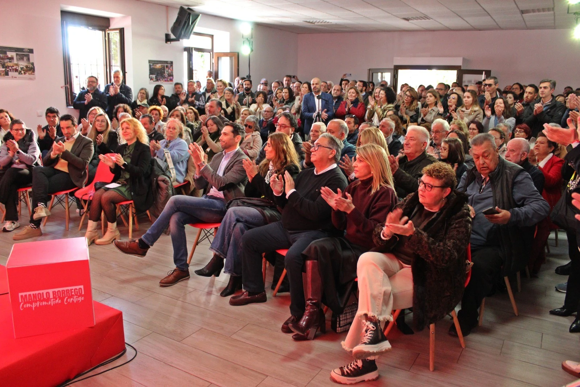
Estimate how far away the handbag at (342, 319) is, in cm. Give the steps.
Edge pixels: (352, 302), (339, 333)
Physical size ≈ 19.7 cm
Size in the image = √((352 - 339)² + (333 - 302)²) = 34 px
Focal length ≈ 470 px
Distance = focal length · physical size / size in the image = 470 · 19.7 / 34 = 272.3 cm
